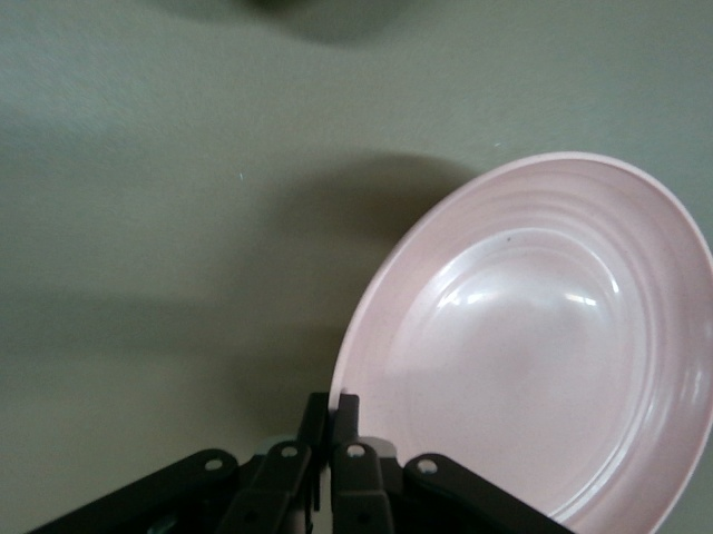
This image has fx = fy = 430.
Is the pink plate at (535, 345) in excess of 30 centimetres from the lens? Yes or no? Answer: no
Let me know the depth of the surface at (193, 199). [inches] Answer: 8.9 inches
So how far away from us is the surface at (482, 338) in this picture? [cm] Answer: 17.7 centimetres
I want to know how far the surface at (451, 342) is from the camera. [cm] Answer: 17.4 centimetres
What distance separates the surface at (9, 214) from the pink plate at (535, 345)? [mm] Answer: 258 millimetres
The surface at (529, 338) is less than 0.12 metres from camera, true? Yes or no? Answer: no
